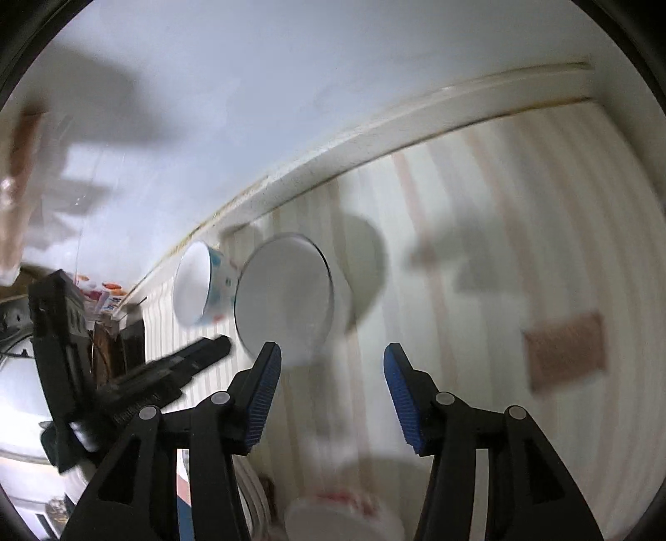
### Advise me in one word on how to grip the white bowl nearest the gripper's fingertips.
Gently

### Is point (x=487, y=187) more in the foreground than point (x=402, y=162)? True or false?
True

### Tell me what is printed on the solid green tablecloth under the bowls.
The cloth isn't solid green; it is pale with soft stripes.

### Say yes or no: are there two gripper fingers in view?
Yes, two gripper fingers are in view.

### Which is the more faraway one, point (x=417, y=413) or the patterned bowl seen at (x=200, y=283)?
patterned bowl seen at (x=200, y=283)

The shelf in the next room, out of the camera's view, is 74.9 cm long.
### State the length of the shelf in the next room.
74.9 cm

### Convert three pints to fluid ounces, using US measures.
Three US pints equal 48 US fluid ounces.

### Roughly how far is point (x=448, y=404) from the patterned bowl seen at (x=200, y=283) in the actual scene in mm? Roughly is fine. Digits only.
366

